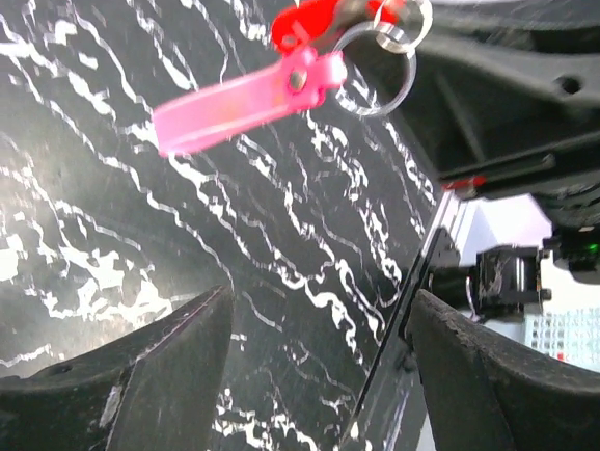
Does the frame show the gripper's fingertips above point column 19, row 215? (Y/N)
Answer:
N
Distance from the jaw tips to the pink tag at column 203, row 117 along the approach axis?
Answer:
5.0 centimeters
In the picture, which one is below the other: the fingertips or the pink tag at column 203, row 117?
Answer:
the fingertips
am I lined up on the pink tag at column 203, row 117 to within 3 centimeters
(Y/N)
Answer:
N
